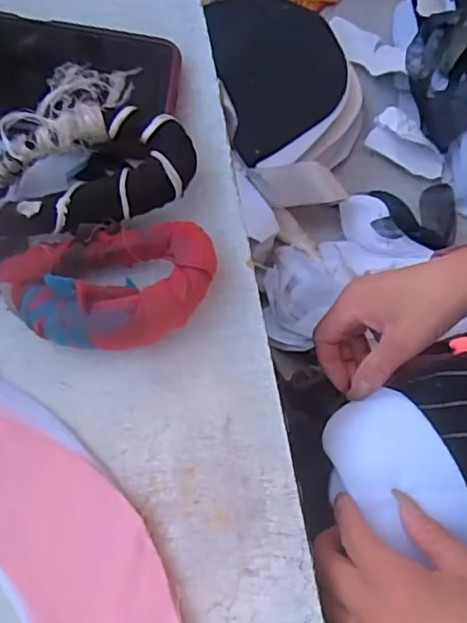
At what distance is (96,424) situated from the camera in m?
0.296

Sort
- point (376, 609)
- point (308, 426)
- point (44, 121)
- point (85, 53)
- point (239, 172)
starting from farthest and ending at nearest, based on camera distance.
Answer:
point (239, 172), point (308, 426), point (85, 53), point (44, 121), point (376, 609)

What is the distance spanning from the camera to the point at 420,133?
31.80 inches

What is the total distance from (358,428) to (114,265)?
18.4cm

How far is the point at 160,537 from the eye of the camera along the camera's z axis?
0.909 feet

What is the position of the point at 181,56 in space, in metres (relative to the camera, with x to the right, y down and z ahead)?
(-0.031, -0.155, 0.365)

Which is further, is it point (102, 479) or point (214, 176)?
point (214, 176)

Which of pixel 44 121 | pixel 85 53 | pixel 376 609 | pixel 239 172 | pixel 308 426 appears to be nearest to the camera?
pixel 376 609

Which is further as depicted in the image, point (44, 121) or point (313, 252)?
point (313, 252)

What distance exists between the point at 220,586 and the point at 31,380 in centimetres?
14.5

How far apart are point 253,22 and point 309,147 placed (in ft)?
0.658

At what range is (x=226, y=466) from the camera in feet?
0.946

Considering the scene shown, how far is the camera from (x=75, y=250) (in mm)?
304

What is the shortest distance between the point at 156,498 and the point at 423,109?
0.706 meters

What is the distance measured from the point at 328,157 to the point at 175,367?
1.961 ft

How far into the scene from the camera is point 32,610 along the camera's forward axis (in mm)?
256

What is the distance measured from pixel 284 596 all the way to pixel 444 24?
75.8 centimetres

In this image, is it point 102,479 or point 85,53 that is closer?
point 102,479

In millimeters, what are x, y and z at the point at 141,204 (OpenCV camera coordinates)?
(-49, -56, 312)

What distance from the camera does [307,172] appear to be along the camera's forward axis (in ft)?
2.443

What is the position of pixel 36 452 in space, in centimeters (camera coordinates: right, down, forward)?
(-9.8, 7.0, 28.1)

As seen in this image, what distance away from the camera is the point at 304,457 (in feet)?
2.132

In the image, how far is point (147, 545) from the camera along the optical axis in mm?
268
